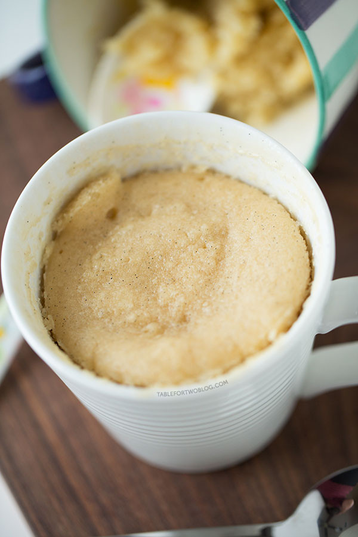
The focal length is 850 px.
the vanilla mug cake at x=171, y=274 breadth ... 0.07 m
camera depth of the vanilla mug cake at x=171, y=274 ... 0.24 m
